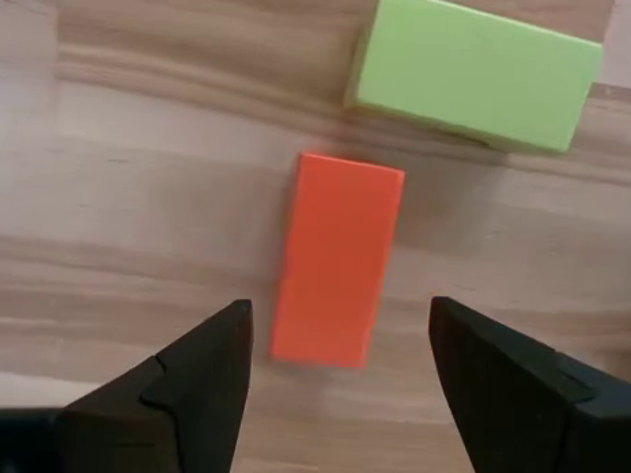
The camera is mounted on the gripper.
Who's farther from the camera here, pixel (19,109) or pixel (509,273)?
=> Pixel (509,273).
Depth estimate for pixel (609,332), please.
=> 171 mm.
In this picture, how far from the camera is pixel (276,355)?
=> 133 mm.
